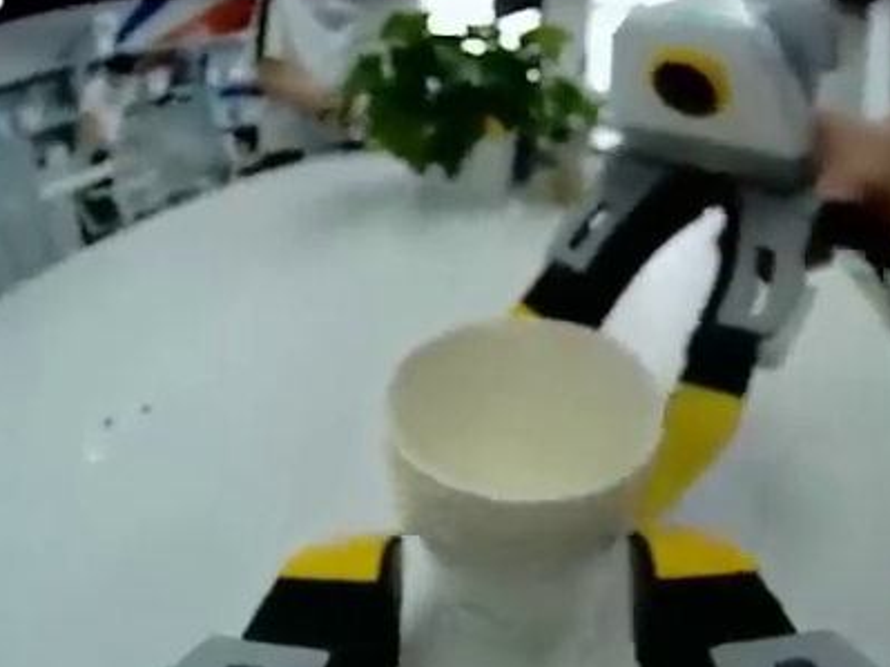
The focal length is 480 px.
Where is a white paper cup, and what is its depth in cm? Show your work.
Location: (527, 420)
Edge pixels: (391, 443), (656, 443)
Apparent size = 656 - 391 = 265 px
True size ≈ 6.2 cm
Depth = focal length × true size / apparent size = 480 × 6.2 / 265 = 11.2 cm
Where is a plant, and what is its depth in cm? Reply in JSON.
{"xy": [427, 92], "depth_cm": 55.6}
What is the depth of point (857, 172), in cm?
14.8
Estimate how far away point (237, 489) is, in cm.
21.8
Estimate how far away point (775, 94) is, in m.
0.113
